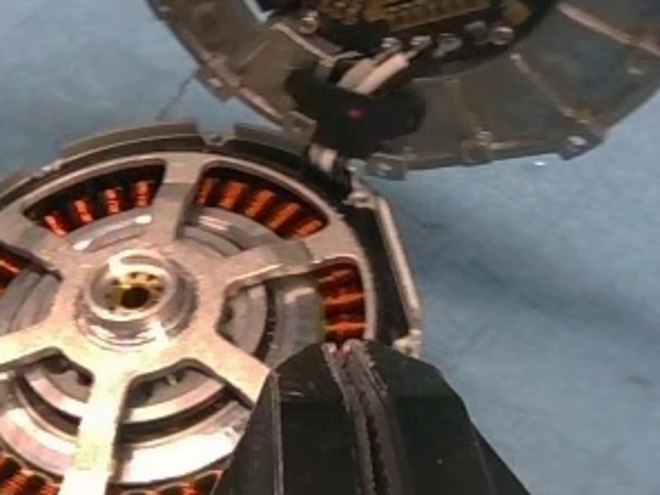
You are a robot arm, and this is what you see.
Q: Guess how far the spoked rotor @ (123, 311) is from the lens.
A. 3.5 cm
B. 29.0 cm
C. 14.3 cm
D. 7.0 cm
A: C. 14.3 cm
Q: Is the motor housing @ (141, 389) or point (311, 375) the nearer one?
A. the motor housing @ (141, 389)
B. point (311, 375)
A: B. point (311, 375)
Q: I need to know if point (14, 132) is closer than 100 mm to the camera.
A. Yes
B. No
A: B. No
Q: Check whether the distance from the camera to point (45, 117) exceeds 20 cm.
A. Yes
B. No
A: A. Yes
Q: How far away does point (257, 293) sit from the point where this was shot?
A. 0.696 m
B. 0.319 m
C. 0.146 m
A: C. 0.146 m
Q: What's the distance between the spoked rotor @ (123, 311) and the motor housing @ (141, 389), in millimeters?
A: 14 mm
